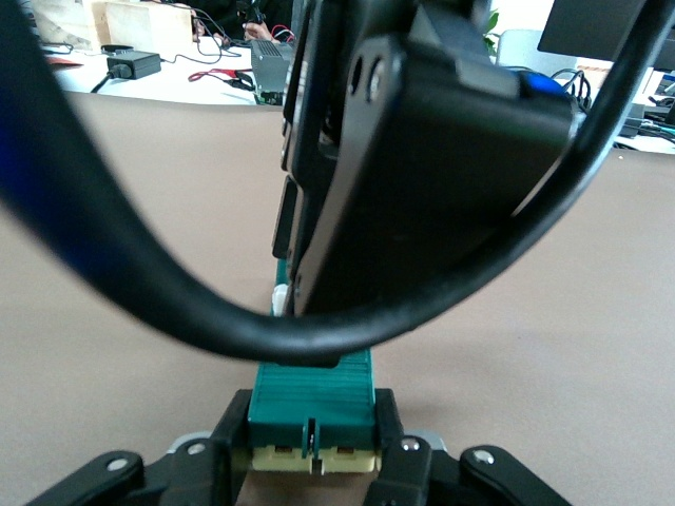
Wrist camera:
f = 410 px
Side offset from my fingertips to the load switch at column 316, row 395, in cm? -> right 0.2 cm
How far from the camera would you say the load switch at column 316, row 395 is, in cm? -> 13.9 cm
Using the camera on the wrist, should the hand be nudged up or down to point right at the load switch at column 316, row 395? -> up
